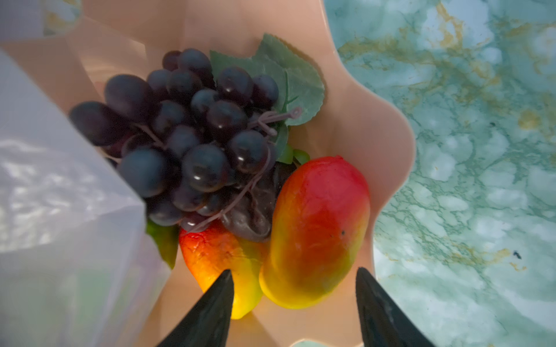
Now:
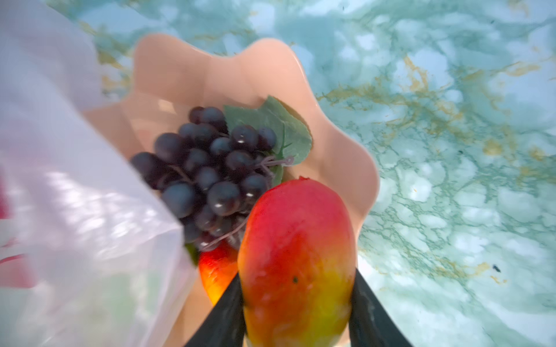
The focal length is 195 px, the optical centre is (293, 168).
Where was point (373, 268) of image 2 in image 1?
[383, 254]
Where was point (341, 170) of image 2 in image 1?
[362, 138]
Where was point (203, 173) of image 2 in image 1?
[178, 134]
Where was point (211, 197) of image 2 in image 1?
[187, 166]
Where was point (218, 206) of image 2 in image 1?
[197, 178]
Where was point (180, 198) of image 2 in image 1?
[145, 169]
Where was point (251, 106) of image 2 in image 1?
[246, 53]
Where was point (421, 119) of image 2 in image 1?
[450, 84]
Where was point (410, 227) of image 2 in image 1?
[427, 209]
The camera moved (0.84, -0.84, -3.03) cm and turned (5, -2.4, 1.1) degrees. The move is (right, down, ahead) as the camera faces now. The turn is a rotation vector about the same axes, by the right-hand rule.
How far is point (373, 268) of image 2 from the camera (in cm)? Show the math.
Match in image 1: (383, 254)
Lens distortion: small, but non-square pixels can throw off triangulation
Depth by eye ≈ 18.8 cm
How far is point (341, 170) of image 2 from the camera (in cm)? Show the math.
Match in image 1: (362, 138)
Lens distortion: small
Without the rotation = (362, 138) rotated by (-5, 2.4, -1.1) degrees = (370, 153)
Shift in x = 370 - 341 = 29 px
Pixels from centre = 370 - 293 = 77 px
Depth = (focal length * move right - pixels from centre * move ahead) / shift = (195 * 0.84 - 77 * (-3.03)) / 29 = (163.8 - (-233.31)) / 29 = 397.11 / 29 = 13.7 cm
